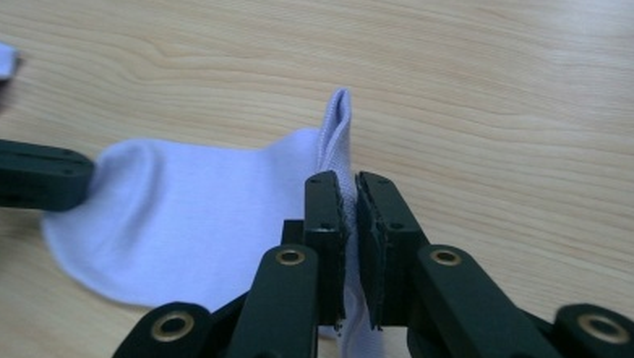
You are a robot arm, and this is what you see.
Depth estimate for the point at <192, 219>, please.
156 millimeters
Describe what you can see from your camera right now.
A piece of pale lavender fabric lies on a light wood-grain surface, with its right edge standing up between the two black fingers of my gripper. Another black part reaches in from the left and meets the cloth's left end. A small bit of something similarly pale shows at the upper left edge of the view.
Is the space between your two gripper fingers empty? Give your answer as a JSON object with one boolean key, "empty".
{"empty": false}
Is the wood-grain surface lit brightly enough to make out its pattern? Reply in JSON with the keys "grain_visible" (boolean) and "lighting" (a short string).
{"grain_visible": true, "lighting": "fairly even, with a brighter area toward the upper right"}
